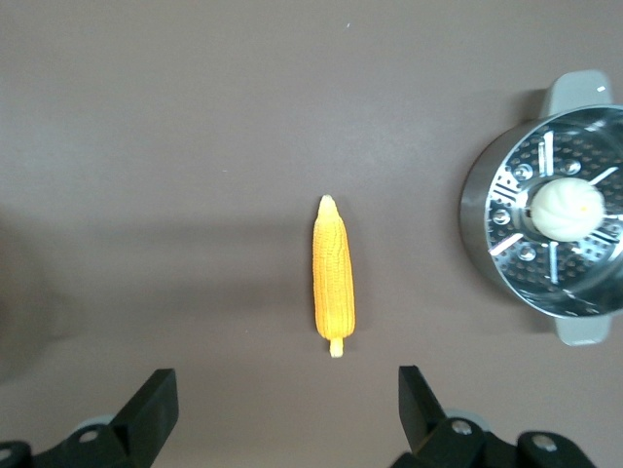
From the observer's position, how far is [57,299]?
50.5cm

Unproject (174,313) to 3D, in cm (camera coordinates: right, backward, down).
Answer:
(-18.8, -50.6, 10.5)

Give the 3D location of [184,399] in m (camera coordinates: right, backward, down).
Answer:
(-0.181, -0.524, 0.229)

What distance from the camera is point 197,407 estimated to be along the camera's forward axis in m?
0.525

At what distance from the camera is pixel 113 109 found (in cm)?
46.8

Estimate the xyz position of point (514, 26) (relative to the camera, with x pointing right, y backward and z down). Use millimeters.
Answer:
(243, -452, -252)

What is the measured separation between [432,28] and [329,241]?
0.286 meters

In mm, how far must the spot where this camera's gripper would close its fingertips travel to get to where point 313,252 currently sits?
299

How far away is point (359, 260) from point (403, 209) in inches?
3.44

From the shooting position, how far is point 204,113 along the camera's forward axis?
46.8 centimetres

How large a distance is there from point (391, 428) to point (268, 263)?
0.957 ft

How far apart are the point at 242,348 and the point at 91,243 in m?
0.245

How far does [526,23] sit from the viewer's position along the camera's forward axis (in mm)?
451

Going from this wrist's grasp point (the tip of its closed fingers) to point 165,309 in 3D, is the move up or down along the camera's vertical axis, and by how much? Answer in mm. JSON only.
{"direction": "down", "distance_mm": 40}

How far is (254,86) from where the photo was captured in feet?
1.521

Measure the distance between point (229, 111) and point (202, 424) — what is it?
42.9 centimetres

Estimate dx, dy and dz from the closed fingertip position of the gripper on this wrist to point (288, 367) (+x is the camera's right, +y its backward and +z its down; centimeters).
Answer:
(-2.4, -35.2, 12.1)

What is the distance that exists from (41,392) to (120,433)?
55.0 cm

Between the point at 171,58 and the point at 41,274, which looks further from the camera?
the point at 41,274

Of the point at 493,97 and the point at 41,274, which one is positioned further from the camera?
the point at 41,274

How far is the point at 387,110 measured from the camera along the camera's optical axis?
46.7 cm

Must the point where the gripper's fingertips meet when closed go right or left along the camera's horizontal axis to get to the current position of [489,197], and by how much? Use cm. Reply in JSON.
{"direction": "right", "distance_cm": 20.2}

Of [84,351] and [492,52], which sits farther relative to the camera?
[84,351]

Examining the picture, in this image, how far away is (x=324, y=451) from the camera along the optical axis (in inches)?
21.02

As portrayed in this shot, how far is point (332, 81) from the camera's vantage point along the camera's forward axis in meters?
0.462
